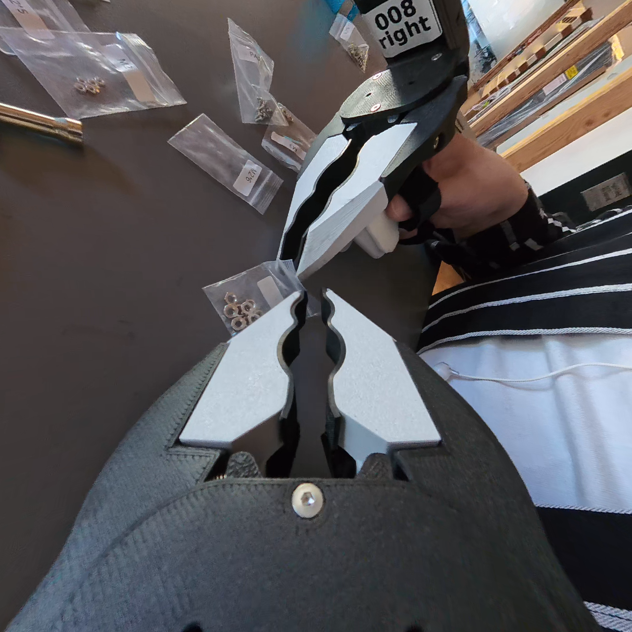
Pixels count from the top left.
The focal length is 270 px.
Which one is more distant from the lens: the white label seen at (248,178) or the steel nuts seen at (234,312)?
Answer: the white label
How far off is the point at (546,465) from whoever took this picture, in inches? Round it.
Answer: about 5 in
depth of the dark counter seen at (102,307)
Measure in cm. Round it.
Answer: about 11 cm
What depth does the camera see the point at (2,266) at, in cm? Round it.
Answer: about 9 cm
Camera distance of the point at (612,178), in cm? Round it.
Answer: about 355 cm
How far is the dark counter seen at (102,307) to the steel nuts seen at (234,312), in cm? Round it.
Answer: about 5 cm
